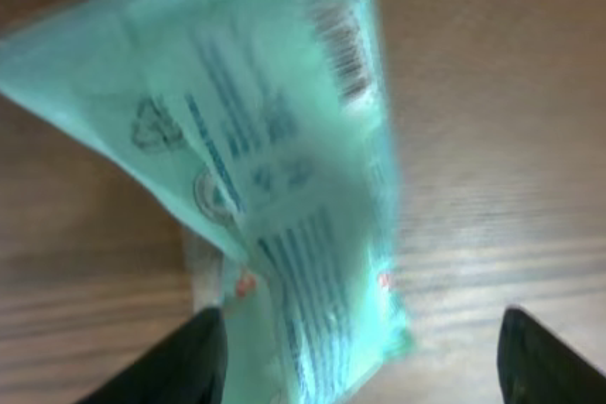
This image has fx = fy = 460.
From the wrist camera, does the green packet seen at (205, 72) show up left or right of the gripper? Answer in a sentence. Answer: The green packet seen at (205, 72) is positioned to the gripper's left.
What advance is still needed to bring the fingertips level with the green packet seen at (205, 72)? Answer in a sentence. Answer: The forward distance from the fingertips along the approach axis to the green packet seen at (205, 72) is 1.1cm.
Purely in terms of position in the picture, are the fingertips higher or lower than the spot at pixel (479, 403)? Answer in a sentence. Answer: In the picture, the fingertips appear higher than the spot at pixel (479, 403).
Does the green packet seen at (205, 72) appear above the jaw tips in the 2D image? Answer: Yes.
